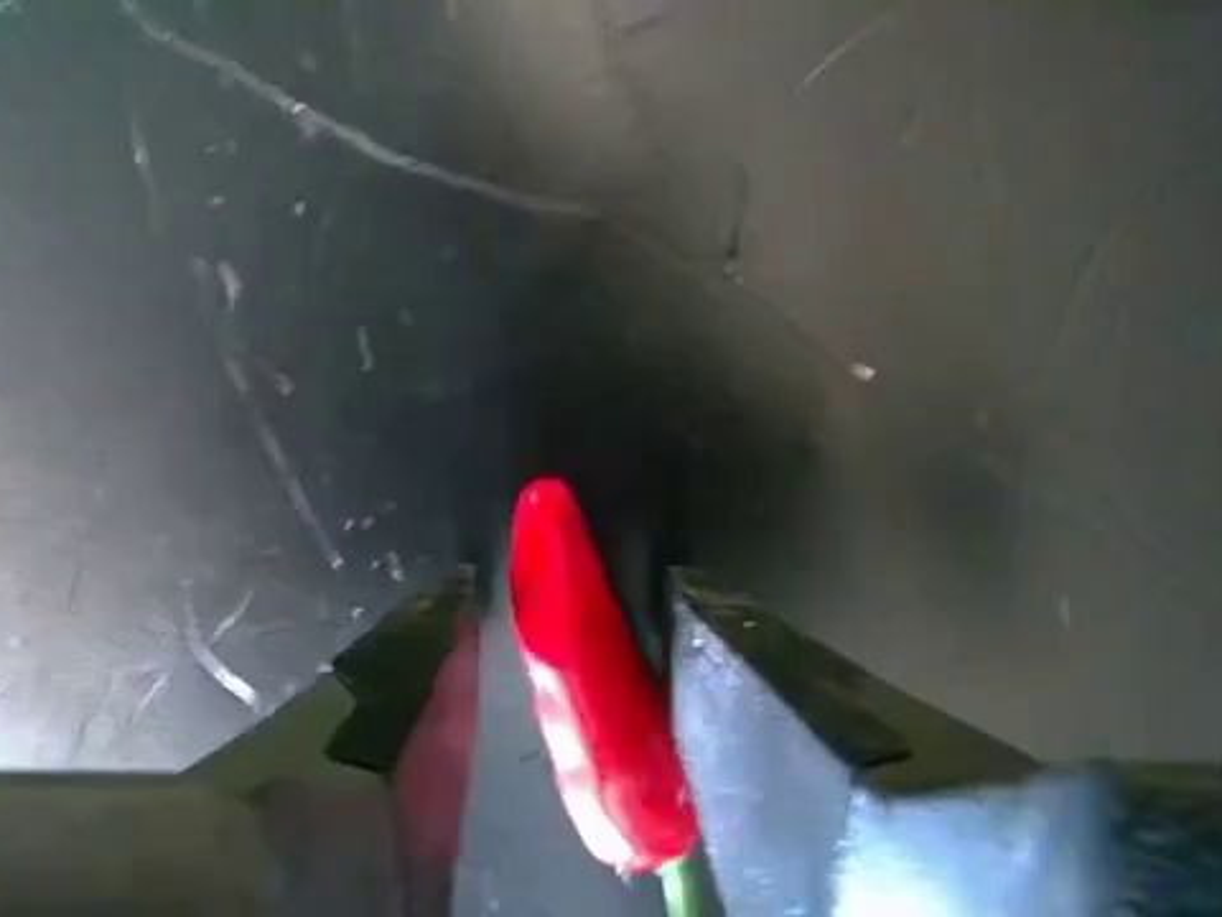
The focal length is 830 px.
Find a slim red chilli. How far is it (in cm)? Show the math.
Position in the image: (586, 681)
Endpoints: (537, 724), (660, 684)
Size in pixels = √((660 - 537)² + (724 - 684)²) = 129 px
Actual size ≈ 1.6 cm
Distance = focal length · actual size / size in pixels = 830 · 1.6 / 129 = 10.3 cm
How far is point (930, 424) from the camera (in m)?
0.095
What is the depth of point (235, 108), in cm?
9.1
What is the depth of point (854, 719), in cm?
6.5
